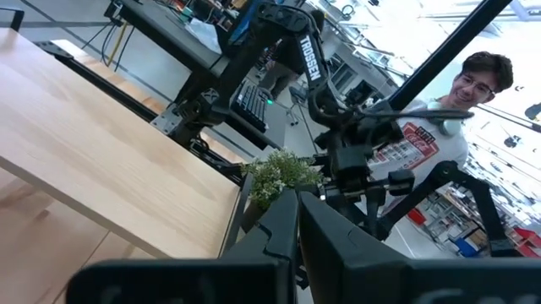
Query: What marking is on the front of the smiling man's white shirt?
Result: a red printed design
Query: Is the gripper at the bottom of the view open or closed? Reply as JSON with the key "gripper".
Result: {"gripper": "closed"}
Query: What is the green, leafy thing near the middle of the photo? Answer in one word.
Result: plant
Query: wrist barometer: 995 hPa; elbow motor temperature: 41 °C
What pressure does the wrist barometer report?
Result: 995 hPa
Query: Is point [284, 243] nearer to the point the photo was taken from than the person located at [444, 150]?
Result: Yes
